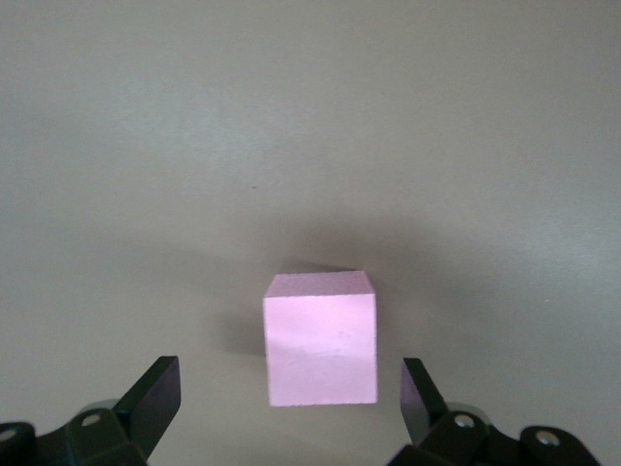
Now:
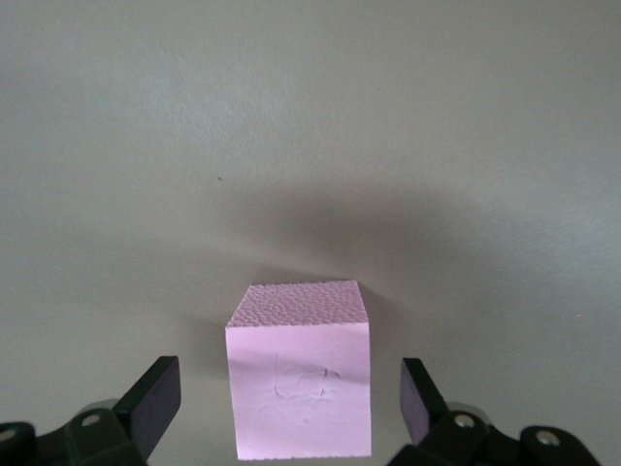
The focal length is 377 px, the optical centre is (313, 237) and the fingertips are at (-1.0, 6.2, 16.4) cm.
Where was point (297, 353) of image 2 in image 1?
[319, 318]
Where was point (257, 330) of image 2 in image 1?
[288, 299]
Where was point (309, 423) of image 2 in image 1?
[327, 376]
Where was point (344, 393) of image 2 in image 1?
[355, 351]
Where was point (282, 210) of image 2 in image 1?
[303, 212]
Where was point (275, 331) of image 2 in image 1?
[302, 300]
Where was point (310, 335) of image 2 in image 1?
[329, 303]
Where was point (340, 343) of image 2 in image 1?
[352, 310]
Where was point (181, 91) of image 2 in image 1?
[225, 119]
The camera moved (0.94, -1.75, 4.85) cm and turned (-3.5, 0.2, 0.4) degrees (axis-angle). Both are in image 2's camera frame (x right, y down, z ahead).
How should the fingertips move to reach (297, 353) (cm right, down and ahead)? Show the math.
In image 1: (319, 318)
Lens distortion: small
Corrected for the turn = (319, 318) rotated by (3.5, -0.2, -0.4) degrees = (318, 294)
Shift in y = 294 - 353 = -59 px
Pixels from centre = 294 - 237 = 57 px
Depth = (focal length * move down - pixels from centre * move ahead) / shift = (377 * (-1.75) - 57 * 4.85) / (-59) = (-659.75 - 276.45) / (-59) = -936.2 / (-59) = 15.9 cm
Right of the camera = (x - centre x) * depth / focal length = (297 - 313) * 15.9 / 377 = -0.7 cm
Down from the camera = (y - centre y) * depth / focal length = (353 - 237) * 15.9 / 377 = 4.9 cm
From the fingertips = (right, down, depth) - fingertips = (-0.7, 4.9, 15.9) - (-1.0, 6.2, 16.4) = (0.3, -1.3, -0.5) cm
Between the fingers? maybe
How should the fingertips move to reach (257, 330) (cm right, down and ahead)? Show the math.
In image 1: (288, 299)
Lens distortion: small
Corrected for the turn = (288, 299) rotated by (3.5, -0.2, -0.4) degrees = (287, 276)
Shift in y = 276 - 330 = -54 px
Pixels from centre = 276 - 237 = 39 px
Depth = (focal length * move down - pixels from centre * move ahead) / shift = (377 * (-1.75) - 39 * 4.85) / (-54) = (-659.75 - 189.15) / (-54) = -848.9 / (-54) = 15.7 cm
Right of the camera = (x - centre x) * depth / focal length = (257 - 313) * 15.7 / 377 = -2.3 cm
Down from the camera = (y - centre y) * depth / focal length = (330 - 237) * 15.7 / 377 = 3.9 cm
From the fingertips = (right, down, depth) - fingertips = (-2.3, 3.9, 15.7) - (-1.0, 6.2, 16.4) = (-1.3, -2.3, -0.7) cm
Between the fingers? no
